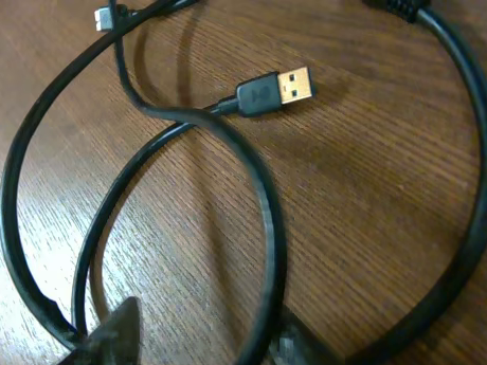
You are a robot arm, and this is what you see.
I'd like the real length of the USB plug at column 271, row 90, please. Give it in centimeters. Answer in a sentence. The longest measurement of the USB plug at column 271, row 90 is around 3.1 cm.
To grasp the USB plug at column 271, row 90, what opening width is needed? Give it in centimeters. Answer in a sentence. The USB plug at column 271, row 90 has a width of 1.5 cm.
Guess how far the USB plug at column 271, row 90 is from the lens. Give it in centimeters. Answer in a sentence. Seen from the camera, the USB plug at column 271, row 90 lies at a depth of 14.1 cm.
